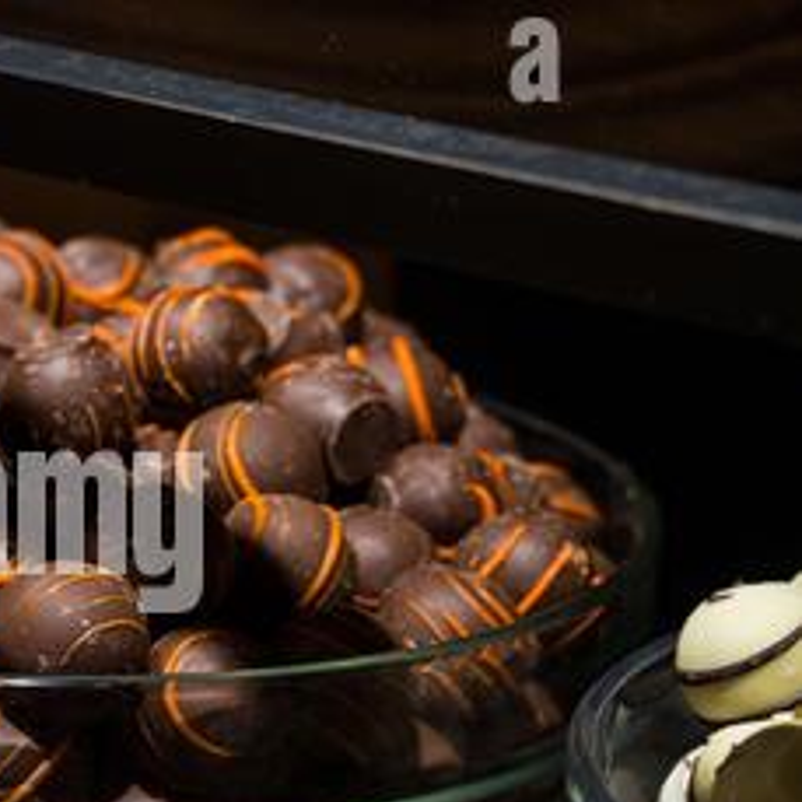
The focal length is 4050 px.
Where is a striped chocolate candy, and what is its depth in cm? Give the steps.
Pixel: (292, 551)
Endpoints: (239, 502), (344, 597)
Size in pixels = sqrt((344 - 239)^2 + (597 - 502)^2) = 142 px
Physical size: about 2.6 cm
Depth = focal length * physical size / size in pixels = 4050 * 2.6 / 142 = 74.2 cm
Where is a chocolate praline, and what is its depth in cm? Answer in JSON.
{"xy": [215, 719], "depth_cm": 70.5}
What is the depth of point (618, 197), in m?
0.59
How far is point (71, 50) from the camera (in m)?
0.66
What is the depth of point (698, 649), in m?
0.67
